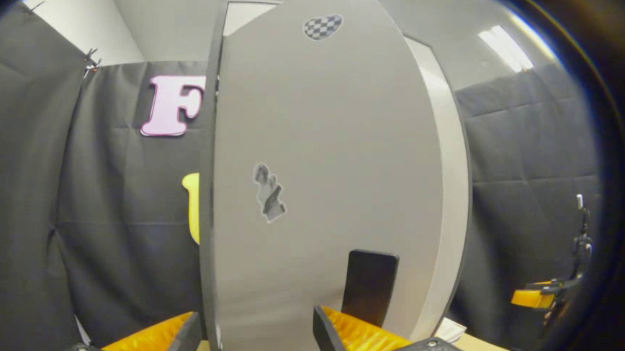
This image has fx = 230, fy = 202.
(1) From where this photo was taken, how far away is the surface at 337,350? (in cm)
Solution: Around 8.0 cm.
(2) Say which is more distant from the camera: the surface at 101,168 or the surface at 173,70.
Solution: The surface at 173,70.
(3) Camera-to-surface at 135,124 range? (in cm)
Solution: Around 64.5 cm.
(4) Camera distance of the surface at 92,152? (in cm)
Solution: Around 53.0 cm.
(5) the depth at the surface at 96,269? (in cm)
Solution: Around 43.6 cm.
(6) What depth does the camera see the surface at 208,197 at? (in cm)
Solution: Around 26.8 cm.
